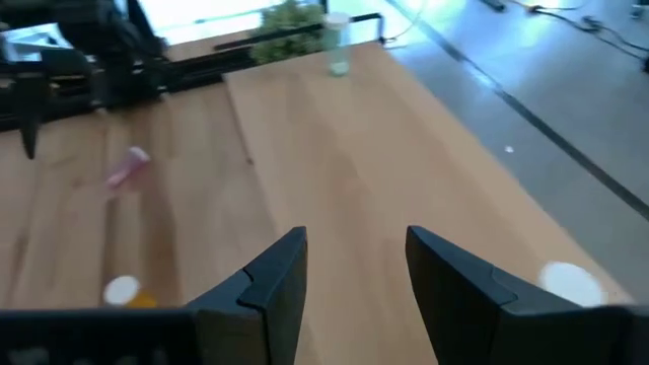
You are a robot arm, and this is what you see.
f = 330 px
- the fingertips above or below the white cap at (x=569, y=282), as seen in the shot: above
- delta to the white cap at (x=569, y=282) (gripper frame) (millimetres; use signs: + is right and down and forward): (102, 43, 33)
